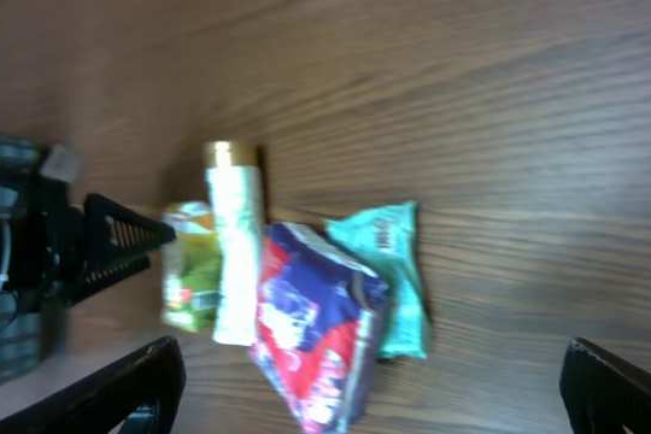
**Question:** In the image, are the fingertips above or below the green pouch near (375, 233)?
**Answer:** below

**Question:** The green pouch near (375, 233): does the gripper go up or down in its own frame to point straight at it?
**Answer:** down

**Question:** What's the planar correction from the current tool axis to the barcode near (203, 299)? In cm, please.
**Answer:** 18.0 left, 18.3 down

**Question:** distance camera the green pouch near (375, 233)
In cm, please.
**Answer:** 32.0

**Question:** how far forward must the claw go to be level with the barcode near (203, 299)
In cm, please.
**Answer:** 26.7

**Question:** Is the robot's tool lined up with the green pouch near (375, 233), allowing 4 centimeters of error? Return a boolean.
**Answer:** false

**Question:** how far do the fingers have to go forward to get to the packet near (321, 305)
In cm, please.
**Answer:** 14.4

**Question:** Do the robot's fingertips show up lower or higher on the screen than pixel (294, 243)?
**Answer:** lower

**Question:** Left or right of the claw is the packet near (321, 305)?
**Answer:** left

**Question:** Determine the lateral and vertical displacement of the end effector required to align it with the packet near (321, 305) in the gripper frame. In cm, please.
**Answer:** 3.4 left, 9.5 down

